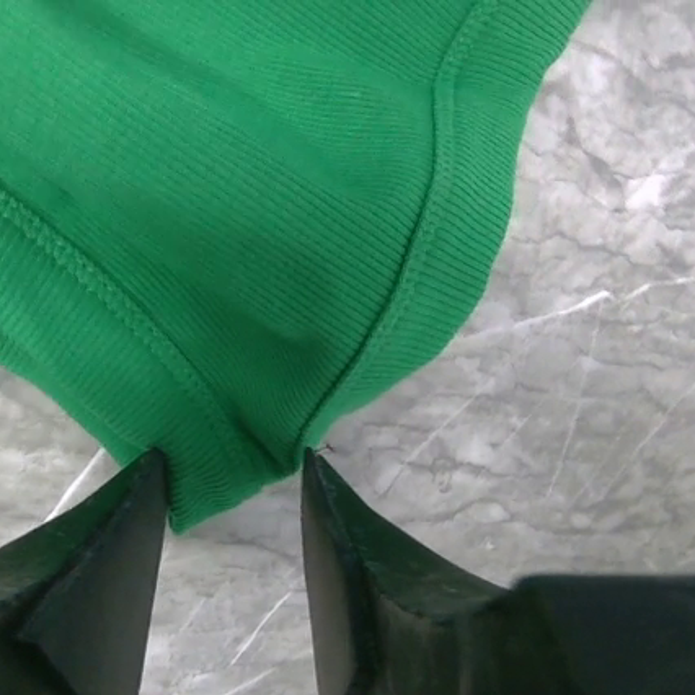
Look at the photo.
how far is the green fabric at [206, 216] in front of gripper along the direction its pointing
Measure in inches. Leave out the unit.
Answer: 1.4
